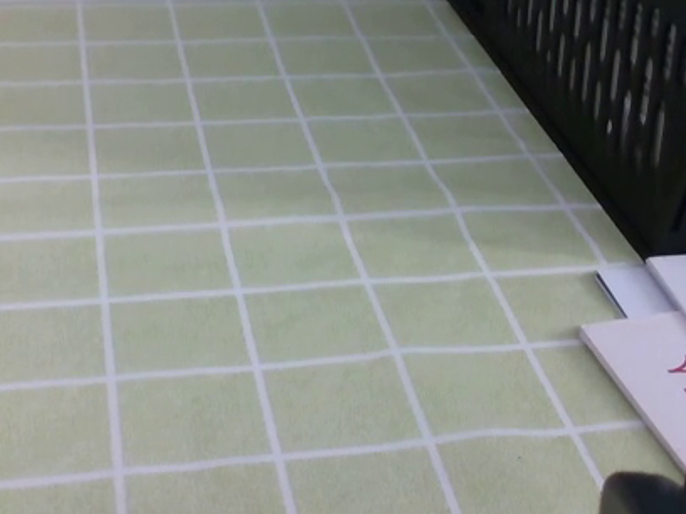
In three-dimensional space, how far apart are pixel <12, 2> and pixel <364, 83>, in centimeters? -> 19.9
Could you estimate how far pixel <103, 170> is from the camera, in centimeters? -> 43.3
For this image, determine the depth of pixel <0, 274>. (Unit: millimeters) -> 371
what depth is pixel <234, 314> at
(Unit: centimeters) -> 36.7
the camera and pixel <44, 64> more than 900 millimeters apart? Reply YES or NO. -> NO
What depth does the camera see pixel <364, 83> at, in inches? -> 20.5
